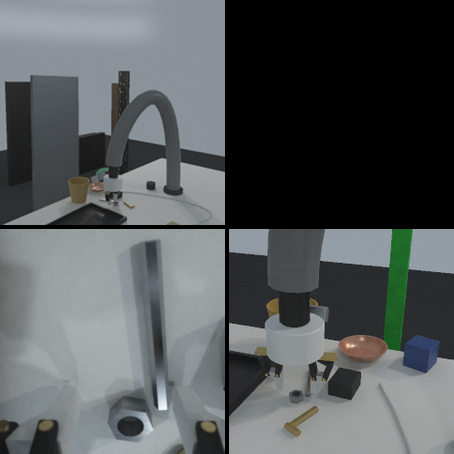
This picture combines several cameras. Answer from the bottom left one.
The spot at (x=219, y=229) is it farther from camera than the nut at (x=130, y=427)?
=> no
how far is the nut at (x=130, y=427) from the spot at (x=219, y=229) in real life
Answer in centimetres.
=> About 9.7 centimetres, straight-line.
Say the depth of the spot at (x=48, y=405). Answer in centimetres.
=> The camera is 11.5 centimetres from the spot at (x=48, y=405).
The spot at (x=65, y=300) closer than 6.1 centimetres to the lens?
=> no
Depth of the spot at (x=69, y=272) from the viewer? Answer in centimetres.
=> 8.7 centimetres from the camera.
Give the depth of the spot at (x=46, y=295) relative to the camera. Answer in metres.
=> Roughly 0.092 metres from the viewpoint.
